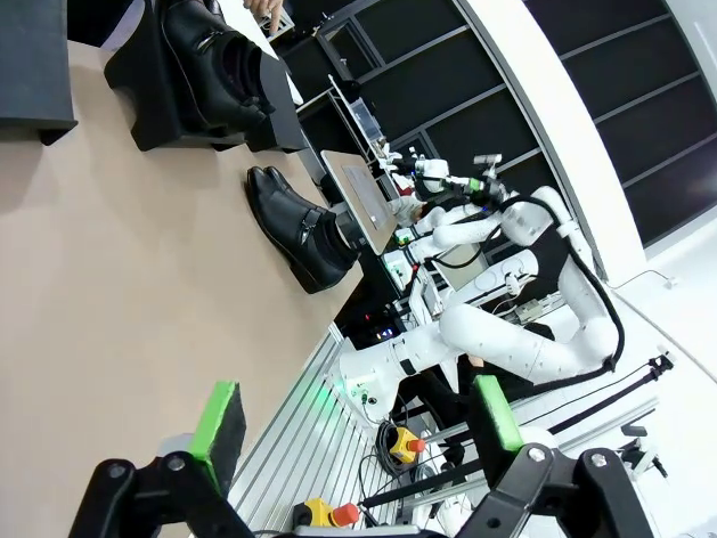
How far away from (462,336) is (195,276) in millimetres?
630

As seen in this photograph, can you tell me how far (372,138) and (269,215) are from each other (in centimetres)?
378.0

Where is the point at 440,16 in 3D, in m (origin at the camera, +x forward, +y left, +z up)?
(3.957, -0.911, 2.818)

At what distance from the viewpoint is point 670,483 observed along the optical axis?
153.8cm

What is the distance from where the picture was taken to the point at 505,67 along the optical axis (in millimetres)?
3854

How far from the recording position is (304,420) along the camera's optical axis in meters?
0.812

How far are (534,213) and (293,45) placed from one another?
435.8cm

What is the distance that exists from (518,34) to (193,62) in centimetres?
427.5

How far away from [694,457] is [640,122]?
11.117 ft

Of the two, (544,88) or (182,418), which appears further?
(544,88)

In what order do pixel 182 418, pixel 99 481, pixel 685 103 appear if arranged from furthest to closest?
pixel 685 103 > pixel 182 418 > pixel 99 481

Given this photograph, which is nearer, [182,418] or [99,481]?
[99,481]

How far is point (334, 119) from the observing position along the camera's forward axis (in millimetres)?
4518

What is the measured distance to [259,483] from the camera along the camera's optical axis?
0.598 meters

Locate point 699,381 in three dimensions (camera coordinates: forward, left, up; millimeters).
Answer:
(2006, -2274, -740)

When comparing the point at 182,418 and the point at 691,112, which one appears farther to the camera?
the point at 691,112

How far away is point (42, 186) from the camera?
0.316m

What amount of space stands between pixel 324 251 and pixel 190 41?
0.431 meters

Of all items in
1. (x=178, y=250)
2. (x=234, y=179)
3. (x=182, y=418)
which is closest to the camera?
(x=182, y=418)

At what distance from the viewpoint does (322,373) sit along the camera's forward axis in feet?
3.208

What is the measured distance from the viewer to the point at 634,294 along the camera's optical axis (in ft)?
11.409

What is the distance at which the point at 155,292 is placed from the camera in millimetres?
418

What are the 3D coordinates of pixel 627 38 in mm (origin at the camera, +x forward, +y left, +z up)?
(3239, -2860, 2472)
